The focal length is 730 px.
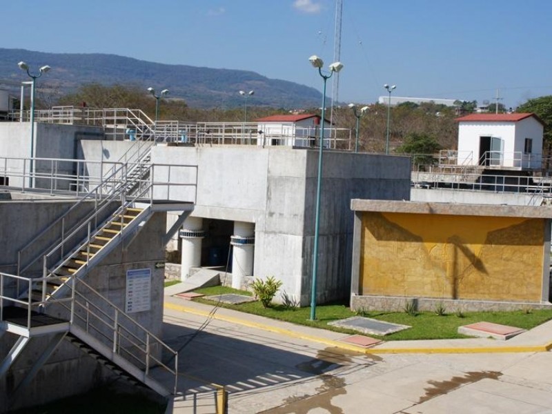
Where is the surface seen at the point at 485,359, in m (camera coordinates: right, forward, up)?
(5.32, 18.66, -3.86)

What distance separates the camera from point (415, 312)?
23484mm

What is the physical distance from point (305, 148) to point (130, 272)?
12.9m

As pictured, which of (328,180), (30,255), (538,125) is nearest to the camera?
(30,255)

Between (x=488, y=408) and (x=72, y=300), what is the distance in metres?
8.51

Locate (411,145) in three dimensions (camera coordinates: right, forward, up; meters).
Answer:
(11.85, 64.19, 5.34)

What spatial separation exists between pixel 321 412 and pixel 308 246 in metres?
10.7

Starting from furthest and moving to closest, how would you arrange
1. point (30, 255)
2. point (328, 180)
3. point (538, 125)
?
point (538, 125)
point (328, 180)
point (30, 255)

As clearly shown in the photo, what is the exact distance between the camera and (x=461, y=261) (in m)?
23.8

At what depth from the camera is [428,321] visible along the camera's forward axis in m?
22.3

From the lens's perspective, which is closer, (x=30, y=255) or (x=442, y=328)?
(x=30, y=255)

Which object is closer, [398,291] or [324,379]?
[324,379]

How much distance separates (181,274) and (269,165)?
6.30m

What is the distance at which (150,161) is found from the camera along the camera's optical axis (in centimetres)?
3039

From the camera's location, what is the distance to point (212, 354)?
1842 centimetres

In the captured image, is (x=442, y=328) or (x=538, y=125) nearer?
(x=442, y=328)

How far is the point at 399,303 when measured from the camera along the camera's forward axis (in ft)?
77.8

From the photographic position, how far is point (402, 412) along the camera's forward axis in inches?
572

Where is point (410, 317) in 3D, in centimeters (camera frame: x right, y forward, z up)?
(420, 2298, -344)

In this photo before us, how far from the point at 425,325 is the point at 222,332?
6.04 meters

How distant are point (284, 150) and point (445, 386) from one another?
10976mm

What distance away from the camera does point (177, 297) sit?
84.5 feet

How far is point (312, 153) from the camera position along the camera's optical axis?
2462 cm
